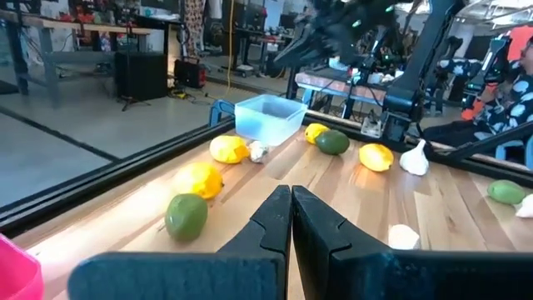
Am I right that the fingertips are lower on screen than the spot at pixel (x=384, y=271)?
No.

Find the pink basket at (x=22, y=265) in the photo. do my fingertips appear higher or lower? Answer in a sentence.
In the photo, the fingertips appear higher than the pink basket at (x=22, y=265).

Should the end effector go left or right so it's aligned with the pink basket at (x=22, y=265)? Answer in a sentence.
The pink basket at (x=22, y=265) lies to the gripper's left.

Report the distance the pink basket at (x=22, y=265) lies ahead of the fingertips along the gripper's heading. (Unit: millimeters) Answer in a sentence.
The forward distance from the fingertips along the tool axis to the pink basket at (x=22, y=265) is 48 mm.

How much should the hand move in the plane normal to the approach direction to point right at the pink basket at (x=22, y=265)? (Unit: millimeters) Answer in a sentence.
The in-plane displacement from the gripper axis to the pink basket at (x=22, y=265) amounts to 177 mm left and 79 mm down.

